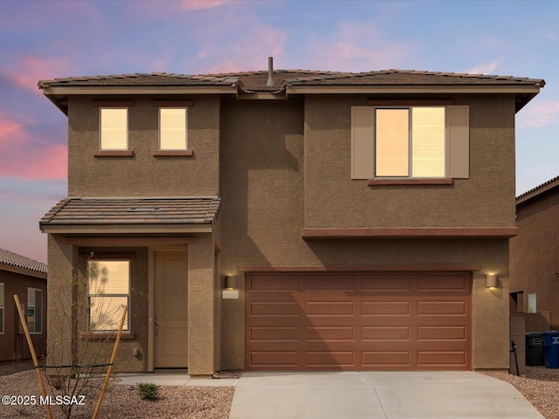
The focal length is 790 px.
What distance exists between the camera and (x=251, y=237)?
56.9 ft

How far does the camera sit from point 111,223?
15.3m

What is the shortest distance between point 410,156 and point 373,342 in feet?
13.6

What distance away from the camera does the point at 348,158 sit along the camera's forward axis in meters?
16.9

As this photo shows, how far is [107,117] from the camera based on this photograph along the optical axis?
56.3 ft

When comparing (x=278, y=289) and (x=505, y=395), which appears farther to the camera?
(x=278, y=289)

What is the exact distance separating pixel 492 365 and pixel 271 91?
25.1ft

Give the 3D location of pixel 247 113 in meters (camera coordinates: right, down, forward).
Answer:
(-0.71, -2.12, 17.55)

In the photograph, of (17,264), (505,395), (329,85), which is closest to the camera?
(505,395)

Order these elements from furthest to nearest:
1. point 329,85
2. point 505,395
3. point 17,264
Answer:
1. point 17,264
2. point 329,85
3. point 505,395

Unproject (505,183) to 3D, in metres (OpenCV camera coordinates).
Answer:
(4.85, -0.55, 16.98)

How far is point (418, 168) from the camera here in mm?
17000

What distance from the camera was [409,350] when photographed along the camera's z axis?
17297 millimetres

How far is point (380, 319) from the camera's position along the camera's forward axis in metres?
17.4

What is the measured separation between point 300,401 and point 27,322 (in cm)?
1323

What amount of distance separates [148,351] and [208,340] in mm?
2076

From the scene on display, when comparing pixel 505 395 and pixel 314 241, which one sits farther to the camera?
pixel 314 241

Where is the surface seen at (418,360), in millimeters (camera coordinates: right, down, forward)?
(3046, 3314, 17281)

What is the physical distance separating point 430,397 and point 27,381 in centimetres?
792

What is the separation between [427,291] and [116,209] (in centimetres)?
695

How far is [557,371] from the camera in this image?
18.7 m

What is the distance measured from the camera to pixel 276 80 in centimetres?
2073

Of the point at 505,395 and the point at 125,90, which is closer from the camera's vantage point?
the point at 505,395
